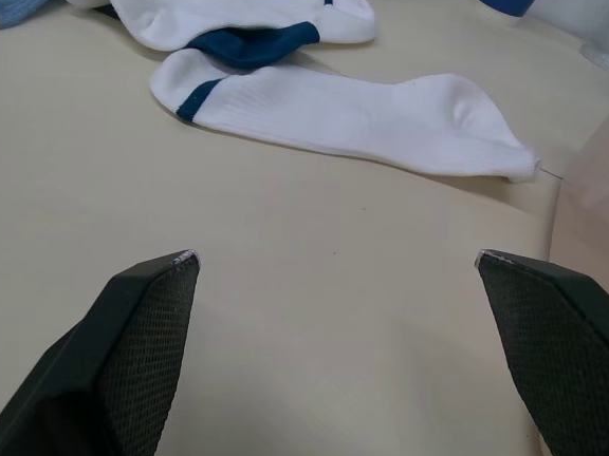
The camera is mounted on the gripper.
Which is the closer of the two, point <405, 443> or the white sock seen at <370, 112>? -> point <405, 443>
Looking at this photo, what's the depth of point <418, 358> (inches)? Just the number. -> 5.5
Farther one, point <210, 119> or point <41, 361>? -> point <210, 119>
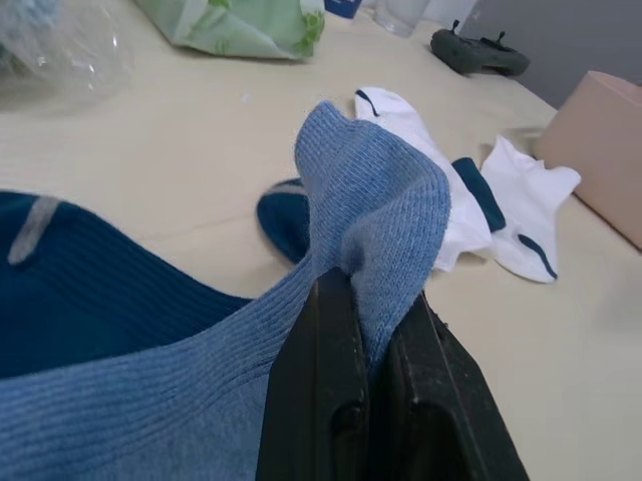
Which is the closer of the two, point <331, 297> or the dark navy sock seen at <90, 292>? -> point <331, 297>
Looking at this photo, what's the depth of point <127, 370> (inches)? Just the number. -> 4.5
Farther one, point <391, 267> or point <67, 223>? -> point <67, 223>
